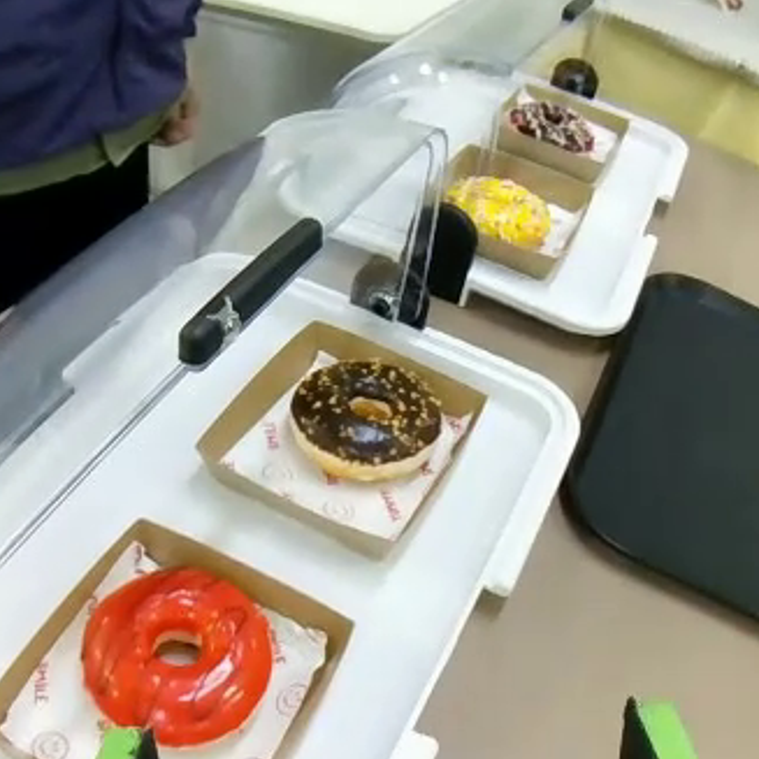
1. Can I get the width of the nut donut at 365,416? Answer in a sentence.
The physical width of the nut donut at 365,416 comes out to 3.7 in.
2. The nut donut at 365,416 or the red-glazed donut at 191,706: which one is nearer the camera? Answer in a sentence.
Of the nut donut at 365,416 and the red-glazed donut at 191,706, the lower depth value goes to the red-glazed donut.
